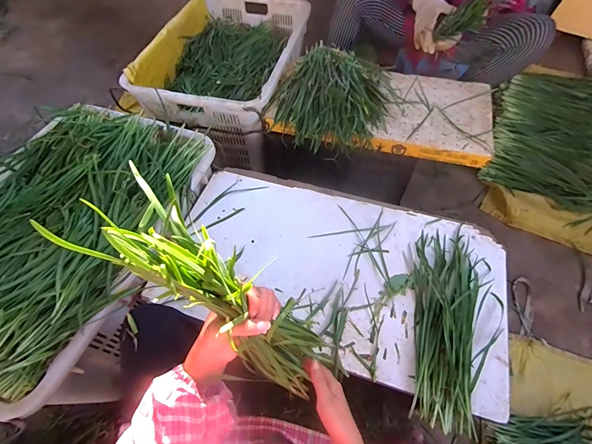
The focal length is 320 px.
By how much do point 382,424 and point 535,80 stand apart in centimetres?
129.5

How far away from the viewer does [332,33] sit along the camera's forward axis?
113.9cm

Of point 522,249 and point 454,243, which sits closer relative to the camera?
point 454,243

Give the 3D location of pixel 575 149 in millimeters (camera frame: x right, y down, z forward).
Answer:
(918, -238, 1044)

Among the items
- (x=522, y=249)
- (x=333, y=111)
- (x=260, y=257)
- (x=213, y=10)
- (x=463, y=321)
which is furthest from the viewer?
(x=213, y=10)

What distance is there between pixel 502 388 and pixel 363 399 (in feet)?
1.04

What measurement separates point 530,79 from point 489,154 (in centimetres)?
65.7

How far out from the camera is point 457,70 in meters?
1.31

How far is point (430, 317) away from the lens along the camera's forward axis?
600 millimetres

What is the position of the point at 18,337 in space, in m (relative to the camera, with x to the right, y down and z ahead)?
(-0.451, 0.188, 0.516)

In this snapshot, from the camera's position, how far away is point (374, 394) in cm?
76.4

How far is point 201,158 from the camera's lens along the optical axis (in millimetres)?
737

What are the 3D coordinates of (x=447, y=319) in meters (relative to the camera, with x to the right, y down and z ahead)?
(0.279, 0.180, 0.583)

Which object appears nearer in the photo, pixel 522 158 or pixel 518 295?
pixel 518 295

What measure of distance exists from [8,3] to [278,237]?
7.136 feet

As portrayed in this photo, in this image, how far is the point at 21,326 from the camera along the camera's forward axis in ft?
1.71

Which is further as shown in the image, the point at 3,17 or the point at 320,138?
the point at 3,17

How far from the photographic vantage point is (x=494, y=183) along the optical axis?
3.556 feet

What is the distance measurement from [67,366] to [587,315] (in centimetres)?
121.3

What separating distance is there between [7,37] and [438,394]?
225.3 centimetres

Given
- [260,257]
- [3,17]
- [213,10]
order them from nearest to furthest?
[260,257], [213,10], [3,17]

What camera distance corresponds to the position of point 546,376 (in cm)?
78.1

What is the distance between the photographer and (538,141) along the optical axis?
1068 millimetres
